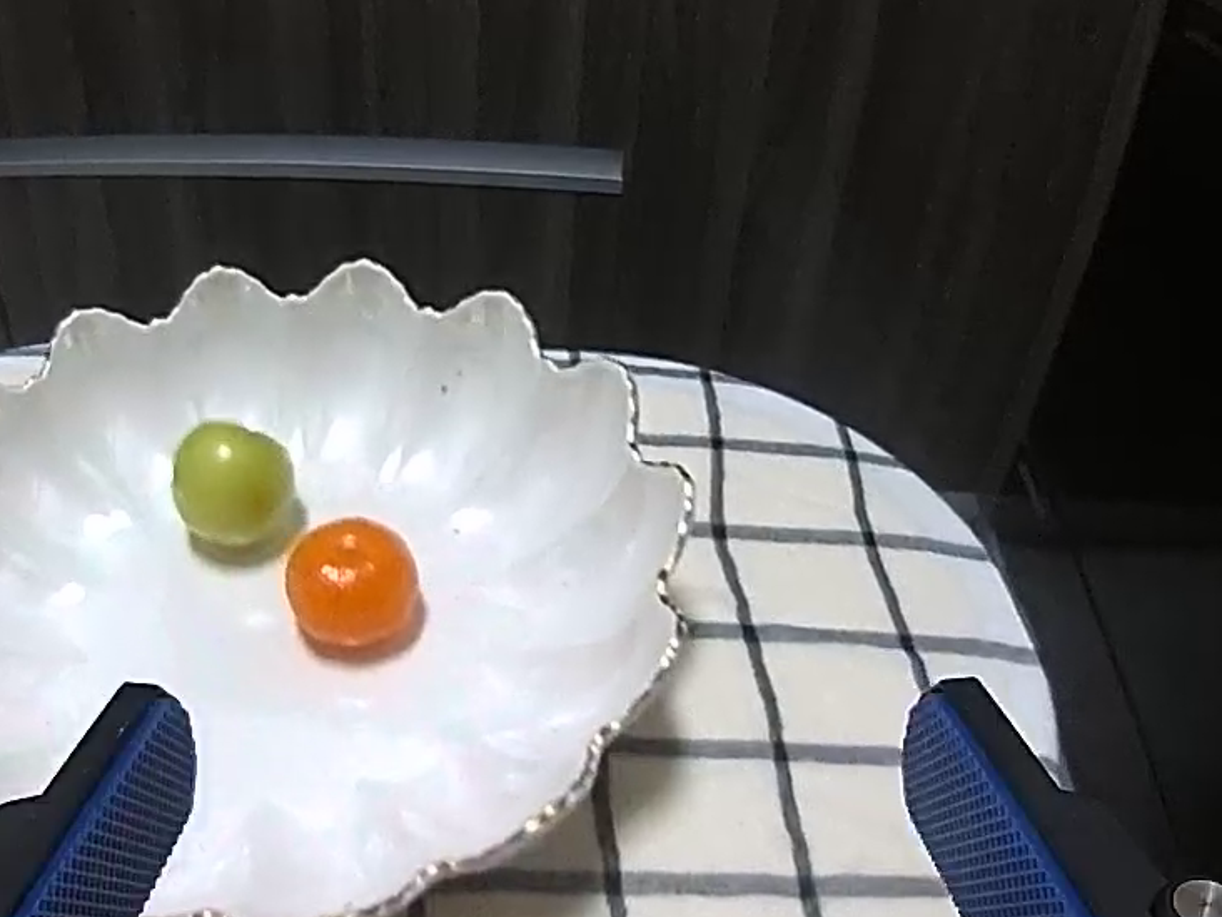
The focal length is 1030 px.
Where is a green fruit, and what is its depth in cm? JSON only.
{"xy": [229, 475], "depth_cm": 36.8}
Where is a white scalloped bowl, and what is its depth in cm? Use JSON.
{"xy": [44, 573], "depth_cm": 36.3}
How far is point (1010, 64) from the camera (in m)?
0.719
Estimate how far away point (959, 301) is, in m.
0.861
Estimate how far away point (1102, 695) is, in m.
0.715
